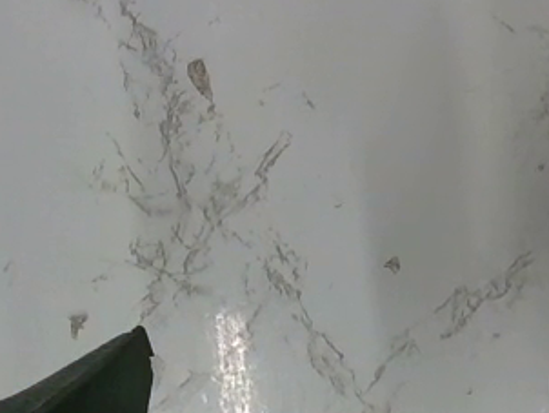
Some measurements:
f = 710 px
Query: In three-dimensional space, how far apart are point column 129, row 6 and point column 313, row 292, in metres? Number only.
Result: 0.124
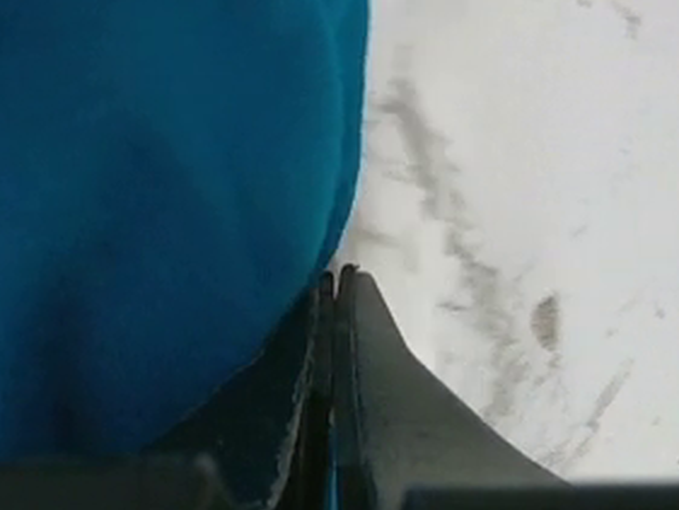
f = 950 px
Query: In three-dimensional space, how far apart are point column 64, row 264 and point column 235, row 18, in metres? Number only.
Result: 0.037
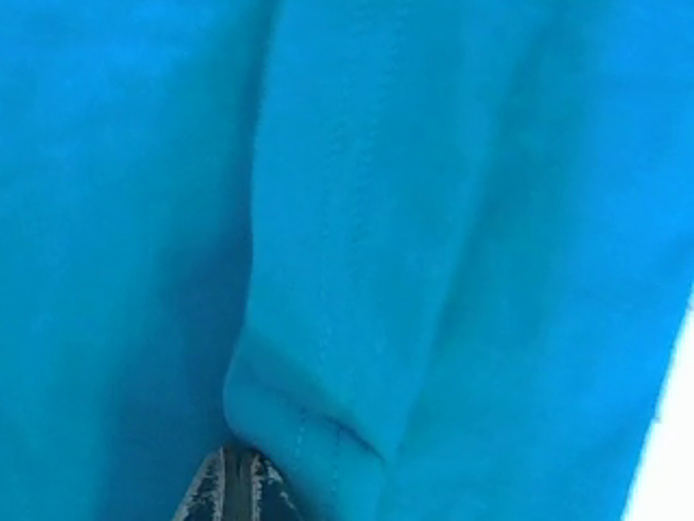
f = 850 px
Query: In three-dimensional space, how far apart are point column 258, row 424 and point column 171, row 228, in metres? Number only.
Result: 0.039
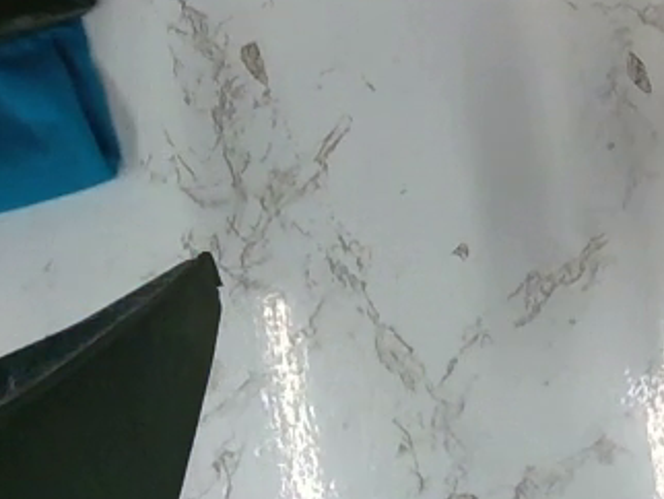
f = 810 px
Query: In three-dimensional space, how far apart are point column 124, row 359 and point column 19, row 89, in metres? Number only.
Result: 0.200
